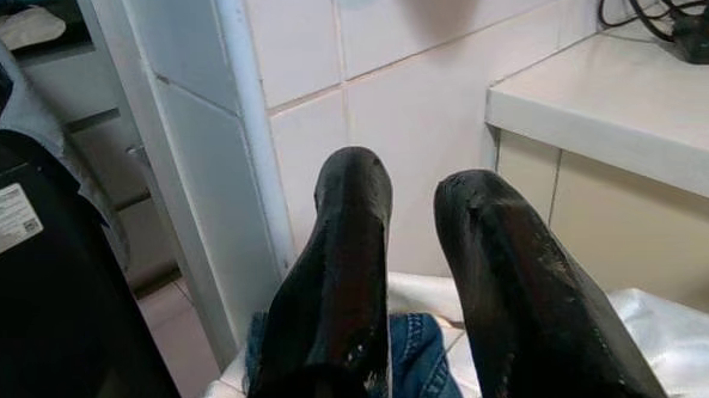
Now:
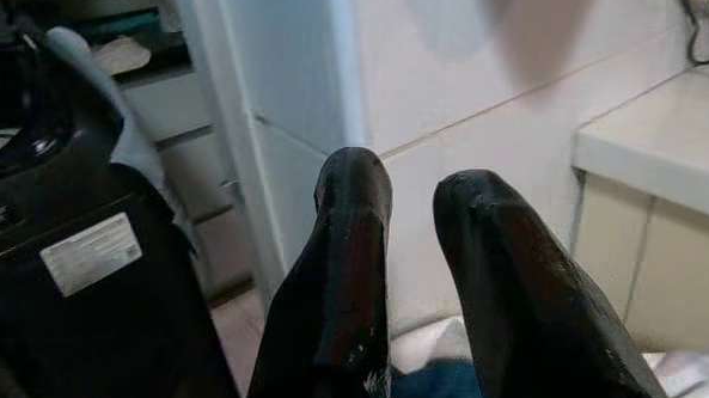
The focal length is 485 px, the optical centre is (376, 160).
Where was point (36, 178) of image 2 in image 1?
out of view
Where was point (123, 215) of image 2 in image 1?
[17, 186]
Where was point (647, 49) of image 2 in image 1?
[557, 9]
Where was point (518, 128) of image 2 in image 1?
[426, 84]
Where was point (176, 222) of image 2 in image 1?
[82, 193]
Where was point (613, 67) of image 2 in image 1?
[523, 25]
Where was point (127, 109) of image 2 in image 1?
[19, 73]
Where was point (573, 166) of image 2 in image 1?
[487, 124]
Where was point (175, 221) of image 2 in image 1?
[80, 192]
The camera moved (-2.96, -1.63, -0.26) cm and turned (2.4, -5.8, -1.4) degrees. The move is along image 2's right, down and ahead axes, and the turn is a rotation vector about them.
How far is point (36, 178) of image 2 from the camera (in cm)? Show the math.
Same point in image 1: out of view, so can't triangulate
Depth by eye: about 37.5 cm
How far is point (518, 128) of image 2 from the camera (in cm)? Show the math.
Same point in image 1: (426, 84)
Lens distortion: small
With the camera's turn undone = (426, 84) rotated by (-2.4, 5.8, 1.4) degrees = (478, 106)
Shift in x = 478 - 518 = -40 px
Pixels from centre = 478 - 376 = 102 px
Depth = (focal length * move right - pixels from centre * move ahead) / shift = (485 * (-2.96) - 102 * (-0.26)) / (-40) = (-1435.6 - (-26.52)) / (-40) = -1409.08 / (-40) = 35.2 cm
